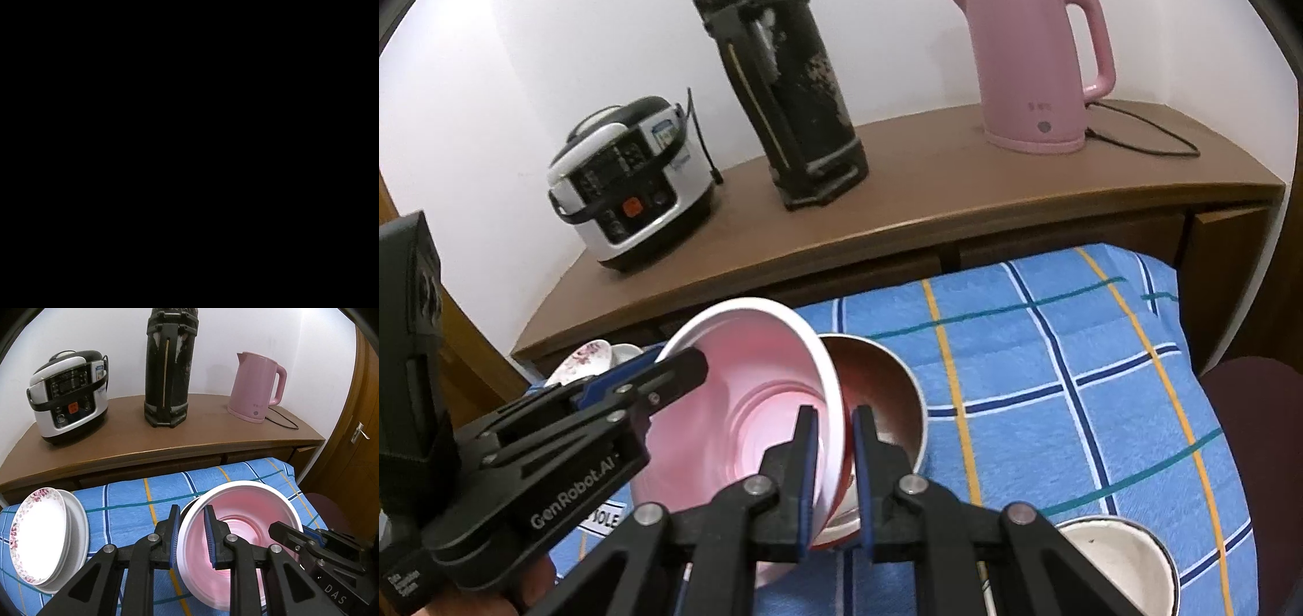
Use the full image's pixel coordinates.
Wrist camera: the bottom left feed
1. Is the spot at [193, 366] or is the pink kettle at [256, 385] the farther one from the camera?
Out of the spot at [193, 366] and the pink kettle at [256, 385], the one further from the camera is the spot at [193, 366].
2. Estimate the distance between the camera and the tall black flask at [169, 366]. I need it in inches.
The distance between the camera and the tall black flask at [169, 366] comes out to 9.2 in.
3. Farther one, the cloth-covered table at [132, 498] or the wooden sideboard at [165, 440]?
From the camera's viewpoint, the farther of the cloth-covered table at [132, 498] and the wooden sideboard at [165, 440] is the wooden sideboard.
4. Roughly how far is the pink kettle at [256, 385] from the cloth-covered table at [132, 498] in the actual scene (inches)?
The distance from the pink kettle at [256, 385] to the cloth-covered table at [132, 498] is 17.7 in.
5. How far away from the viewer does the spot at [248, 548] sit (inches)?
The camera sees the spot at [248, 548] at a depth of 2.5 in.
6. What's the camera's distance to the spot at [174, 558] (inches)?
The z-distance from the camera to the spot at [174, 558] is 2.7 in.
7. Need depth of the spot at [147, 515] from the camera. I need it in inches.
The depth of the spot at [147, 515] is 8.4 in.
